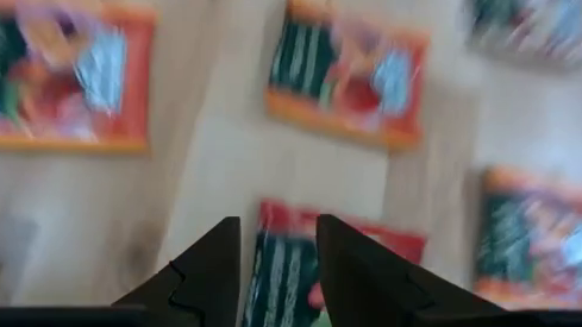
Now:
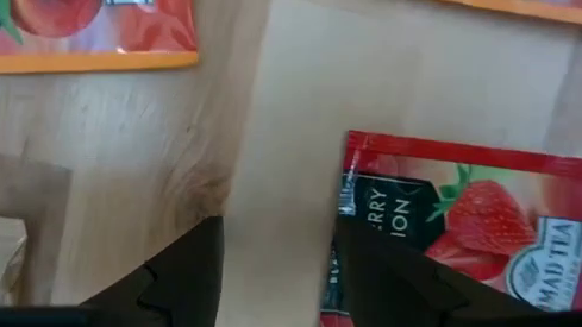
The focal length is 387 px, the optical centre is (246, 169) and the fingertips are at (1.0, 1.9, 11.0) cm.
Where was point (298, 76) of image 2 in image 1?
[216, 164]
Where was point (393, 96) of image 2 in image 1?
[279, 181]
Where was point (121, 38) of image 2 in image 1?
[95, 131]
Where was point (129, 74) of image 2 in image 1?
[95, 155]
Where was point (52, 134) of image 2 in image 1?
[27, 196]
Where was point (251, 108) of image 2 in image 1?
[182, 183]
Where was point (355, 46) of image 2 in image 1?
[253, 148]
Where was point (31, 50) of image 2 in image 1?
[26, 132]
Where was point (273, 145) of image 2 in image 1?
[196, 210]
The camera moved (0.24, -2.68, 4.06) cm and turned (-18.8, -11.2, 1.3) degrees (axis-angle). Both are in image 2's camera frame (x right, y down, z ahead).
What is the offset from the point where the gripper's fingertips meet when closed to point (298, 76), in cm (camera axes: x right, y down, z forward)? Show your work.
Match in image 1: (216, 164)
Lens distortion: small
With the camera's turn undone = (216, 164) rotated by (18.8, 11.2, -1.3) degrees = (291, 31)
Disparity in y = 31 - 76 = -45 px
Pixels from centre = 31 - 169 = -138 px
Depth = (focal length × move down - pixels from centre × move ahead) / disparity = (387 × (-2.68) - (-138) × 4.06) / (-45) = (-1037.16 - (-560.28)) / (-45) = -476.88 / (-45) = 10.6 cm
Right of the camera = (x - centre x) × depth / focal length = (298 - 246) × 10.6 / 387 = 1.4 cm
Down from the camera = (y - centre y) × depth / focal length = (76 - 169) × 10.6 / 387 = -2.5 cm
Offset = (right, down, depth) - fingertips = (1.4, -2.5, 10.6) - (1.0, 1.9, 11.0) = (0.4, -4.4, -0.4) cm
Would the fingertips close on that exact spot? no
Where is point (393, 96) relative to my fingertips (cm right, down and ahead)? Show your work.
Match in image 1: (279, 181)
Lens distortion: small
With the camera's turn undone = (279, 181) rotated by (18.8, 11.2, -1.3) degrees = (360, 46)
Disparity in y = 46 - 96 = -50 px
Pixels from centre = 46 - 169 = -123 px
Depth = (focal length × move down - pixels from centre × move ahead) / disparity = (387 × (-2.68) - (-123) × 4.06) / (-50) = (-1037.16 - (-499.38)) / (-50) = -537.78 / (-50) = 10.8 cm
Right of the camera = (x - centre x) × depth / focal length = (393 - 246) × 10.8 / 387 = 4.1 cm
Down from the camera = (y - centre y) × depth / focal length = (96 - 169) × 10.8 / 387 = -2.0 cm
Offset = (right, down, depth) - fingertips = (4.1, -2.0, 10.8) - (1.0, 1.9, 11.0) = (3.1, -3.9, -0.2) cm
Would the fingertips close on that exact spot? no
